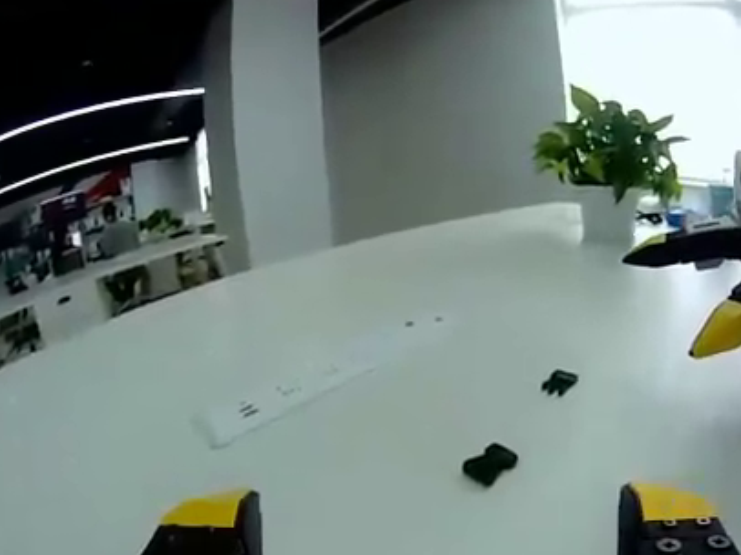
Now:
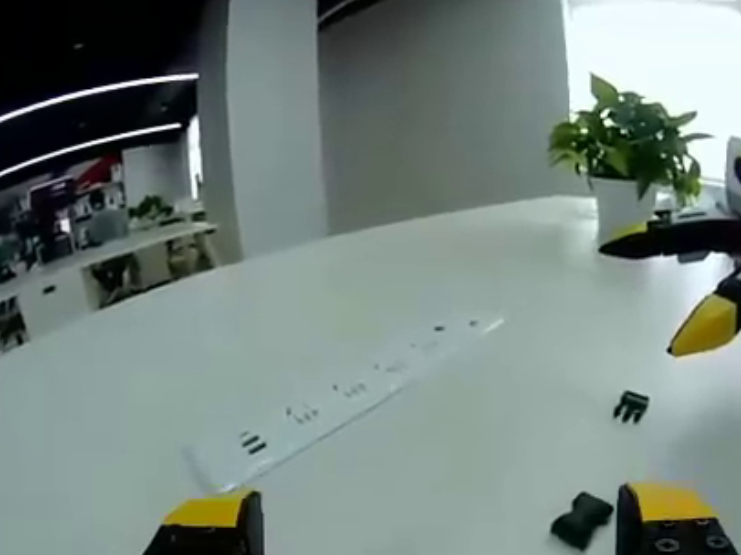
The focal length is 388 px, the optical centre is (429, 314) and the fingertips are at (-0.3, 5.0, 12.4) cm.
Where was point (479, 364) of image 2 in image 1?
[468, 366]
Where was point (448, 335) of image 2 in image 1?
[440, 338]
